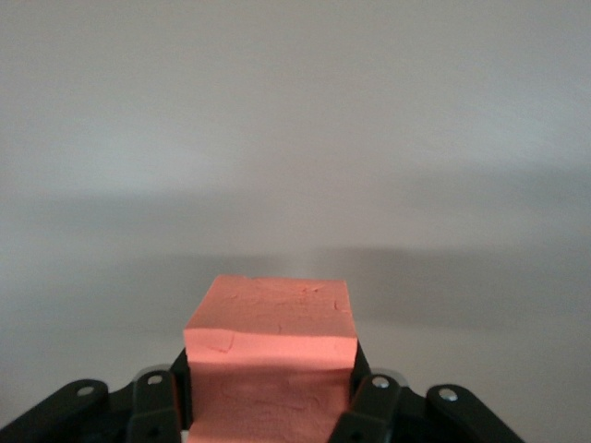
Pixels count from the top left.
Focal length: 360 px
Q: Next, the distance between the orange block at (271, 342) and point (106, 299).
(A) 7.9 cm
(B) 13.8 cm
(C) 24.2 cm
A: (C)
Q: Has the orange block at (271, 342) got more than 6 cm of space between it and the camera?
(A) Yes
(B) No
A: (A)
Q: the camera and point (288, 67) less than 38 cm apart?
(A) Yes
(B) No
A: (A)
